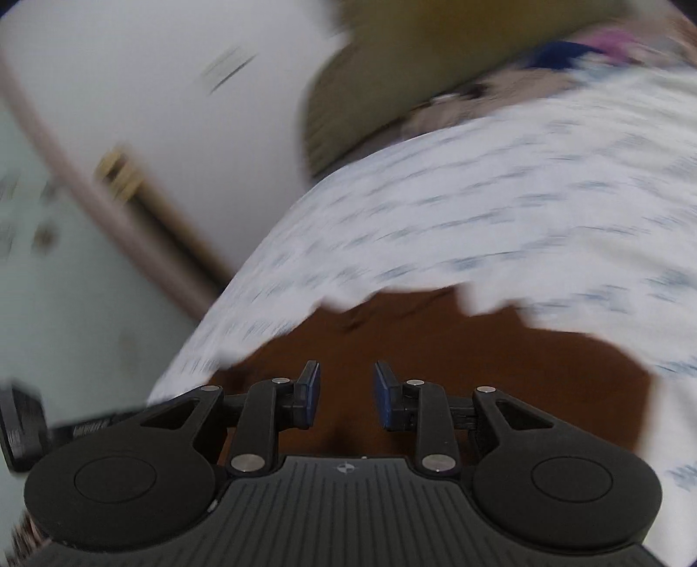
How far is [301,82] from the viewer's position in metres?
0.937

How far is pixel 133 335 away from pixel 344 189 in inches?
35.15

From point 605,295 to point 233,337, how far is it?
414mm

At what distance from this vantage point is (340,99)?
0.948 m

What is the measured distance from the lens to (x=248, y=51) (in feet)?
2.790

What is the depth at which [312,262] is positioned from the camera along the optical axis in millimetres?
432

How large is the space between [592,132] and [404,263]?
0.939ft

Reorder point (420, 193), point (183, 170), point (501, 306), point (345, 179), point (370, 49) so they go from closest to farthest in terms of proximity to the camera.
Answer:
point (501, 306) → point (420, 193) → point (345, 179) → point (370, 49) → point (183, 170)

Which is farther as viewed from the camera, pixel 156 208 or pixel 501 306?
pixel 156 208

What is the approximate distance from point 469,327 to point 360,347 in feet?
0.315

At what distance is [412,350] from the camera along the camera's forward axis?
9.60 inches

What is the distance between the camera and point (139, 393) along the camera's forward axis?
836 mm

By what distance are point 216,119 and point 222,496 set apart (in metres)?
1.191

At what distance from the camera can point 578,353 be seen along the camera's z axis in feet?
0.515

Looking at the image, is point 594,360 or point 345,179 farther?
point 345,179

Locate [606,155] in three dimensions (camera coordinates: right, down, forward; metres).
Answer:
(0.275, -0.143, 0.236)

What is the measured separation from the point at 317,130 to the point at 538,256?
37.56 inches

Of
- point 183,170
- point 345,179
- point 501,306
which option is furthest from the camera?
point 183,170

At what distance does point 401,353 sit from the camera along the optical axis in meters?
0.248

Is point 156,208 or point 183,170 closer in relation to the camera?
point 156,208

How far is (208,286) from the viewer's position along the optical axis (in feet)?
3.341

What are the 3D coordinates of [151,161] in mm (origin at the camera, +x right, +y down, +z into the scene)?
(-717, -485, 982)

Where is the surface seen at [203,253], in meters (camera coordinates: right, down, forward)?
(-0.460, -0.127, 0.987)
